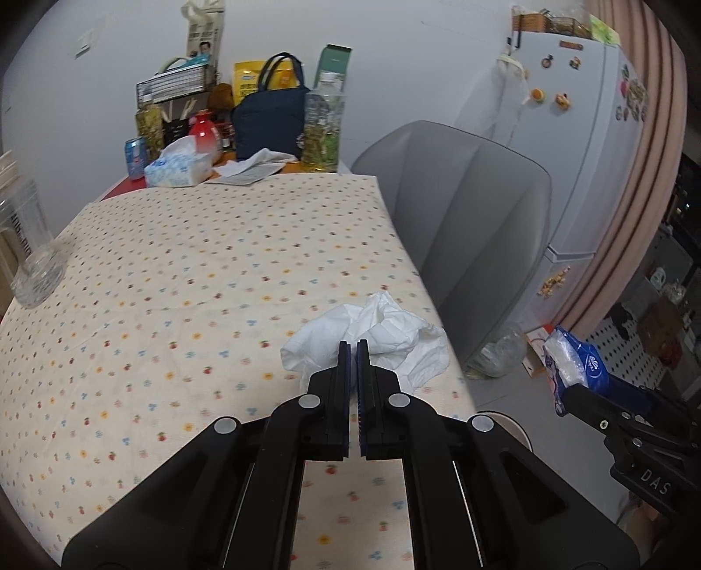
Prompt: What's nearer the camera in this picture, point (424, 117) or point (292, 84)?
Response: Point (292, 84), by the look of it.

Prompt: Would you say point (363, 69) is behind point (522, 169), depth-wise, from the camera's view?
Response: Yes.

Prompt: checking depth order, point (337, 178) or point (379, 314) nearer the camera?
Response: Point (379, 314) is closest.

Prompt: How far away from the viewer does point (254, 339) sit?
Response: About 0.223 m from the camera.

